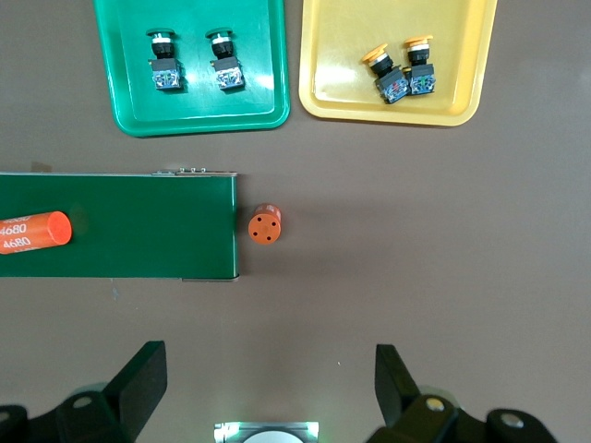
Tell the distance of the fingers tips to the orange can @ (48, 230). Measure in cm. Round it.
44 centimeters.
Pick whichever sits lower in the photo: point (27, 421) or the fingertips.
Point (27, 421).
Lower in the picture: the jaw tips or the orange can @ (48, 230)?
The jaw tips.
